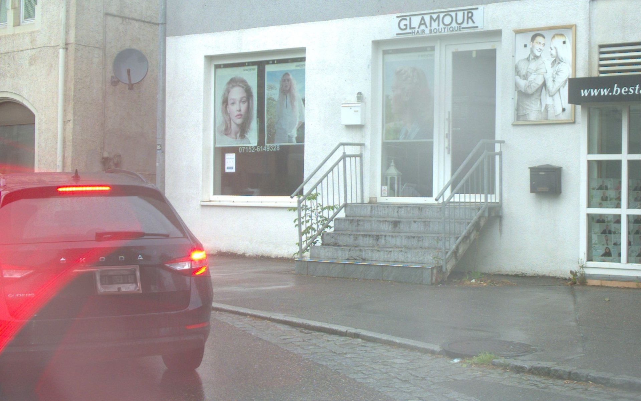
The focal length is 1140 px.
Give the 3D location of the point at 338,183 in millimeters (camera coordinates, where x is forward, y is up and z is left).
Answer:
(17066, 197, -302)

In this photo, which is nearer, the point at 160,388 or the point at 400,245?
the point at 160,388

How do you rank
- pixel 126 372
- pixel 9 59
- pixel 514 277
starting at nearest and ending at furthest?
1. pixel 126 372
2. pixel 514 277
3. pixel 9 59

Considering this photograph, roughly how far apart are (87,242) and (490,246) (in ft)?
29.9

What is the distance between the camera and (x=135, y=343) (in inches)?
285

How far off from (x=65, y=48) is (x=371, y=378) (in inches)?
570

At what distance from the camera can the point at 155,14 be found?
22.6m

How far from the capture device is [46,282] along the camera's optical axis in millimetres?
7206

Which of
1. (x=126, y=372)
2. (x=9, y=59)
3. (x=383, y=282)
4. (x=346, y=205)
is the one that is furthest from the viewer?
(x=9, y=59)

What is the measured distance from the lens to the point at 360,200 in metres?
16.8

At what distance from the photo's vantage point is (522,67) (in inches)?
600

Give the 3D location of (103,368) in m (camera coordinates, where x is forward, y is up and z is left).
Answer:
(7.23, -1.08, 1.35)

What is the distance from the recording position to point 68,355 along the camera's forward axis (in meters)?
7.18

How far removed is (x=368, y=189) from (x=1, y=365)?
33.2ft

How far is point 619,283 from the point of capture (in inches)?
548

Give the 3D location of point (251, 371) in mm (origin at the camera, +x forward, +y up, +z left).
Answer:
(8340, -1264, 487)

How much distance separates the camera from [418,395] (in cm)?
794

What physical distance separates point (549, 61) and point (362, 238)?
3382 mm

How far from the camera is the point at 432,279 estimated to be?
14057 millimetres

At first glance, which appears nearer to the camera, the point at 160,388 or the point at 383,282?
the point at 160,388

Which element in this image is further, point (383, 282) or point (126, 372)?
point (383, 282)

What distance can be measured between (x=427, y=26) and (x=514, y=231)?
316cm

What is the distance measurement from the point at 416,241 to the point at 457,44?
3001 millimetres
